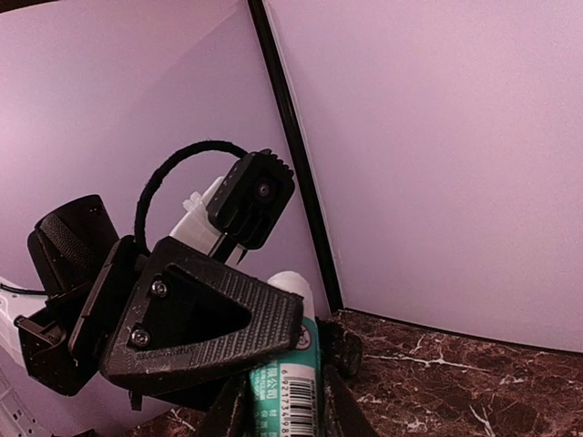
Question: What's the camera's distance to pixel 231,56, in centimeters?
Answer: 71.7 centimeters

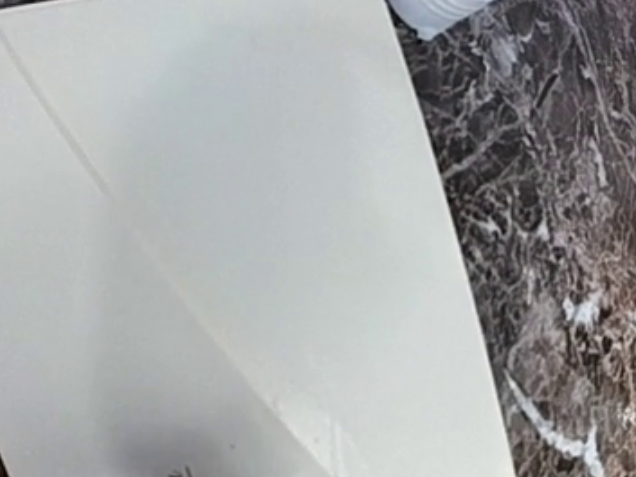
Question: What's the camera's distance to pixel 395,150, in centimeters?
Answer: 14.4 centimeters

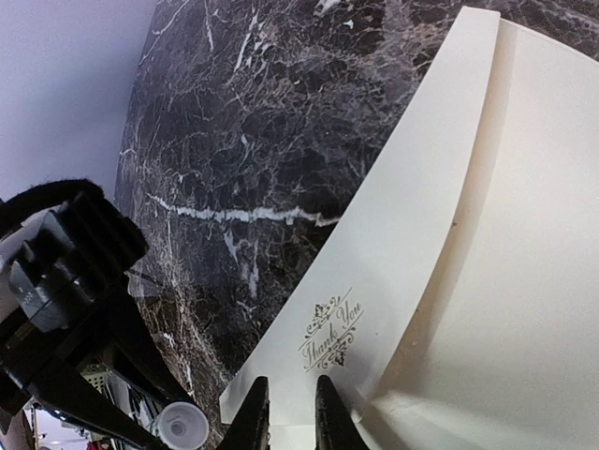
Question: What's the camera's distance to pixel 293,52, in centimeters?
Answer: 13.5 centimeters

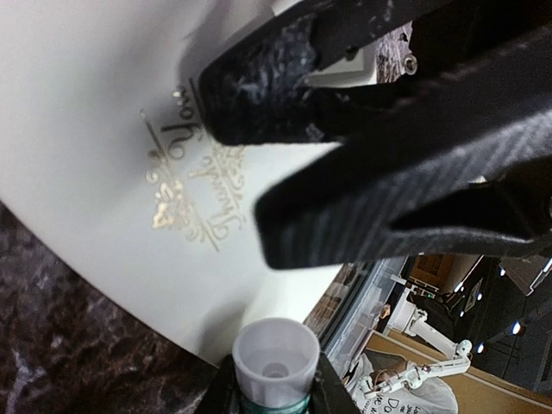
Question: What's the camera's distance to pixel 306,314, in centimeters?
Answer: 14.1 centimeters

